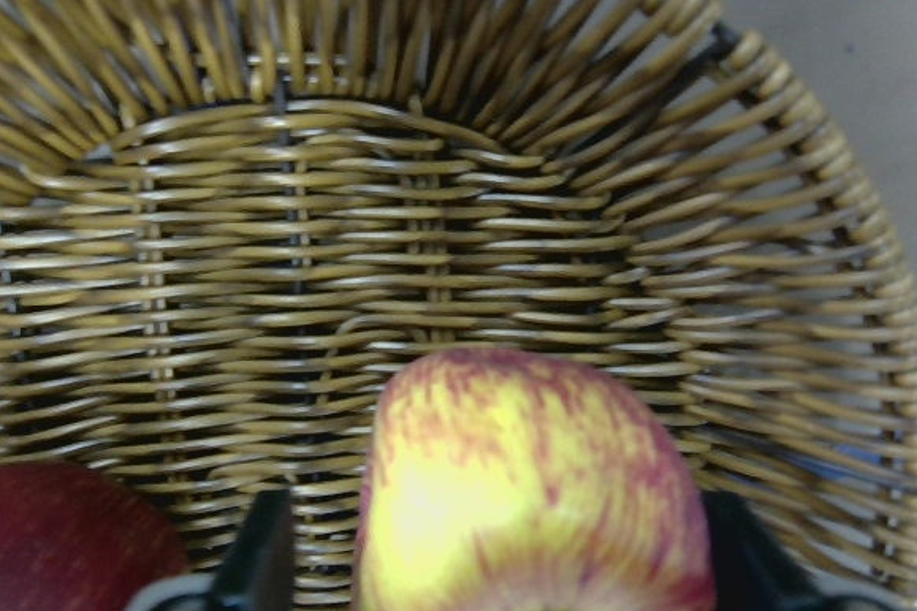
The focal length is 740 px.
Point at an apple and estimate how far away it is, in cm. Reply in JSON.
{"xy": [534, 526], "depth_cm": 11.3}
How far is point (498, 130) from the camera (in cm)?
16.5
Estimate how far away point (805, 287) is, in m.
0.156
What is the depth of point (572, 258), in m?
0.175
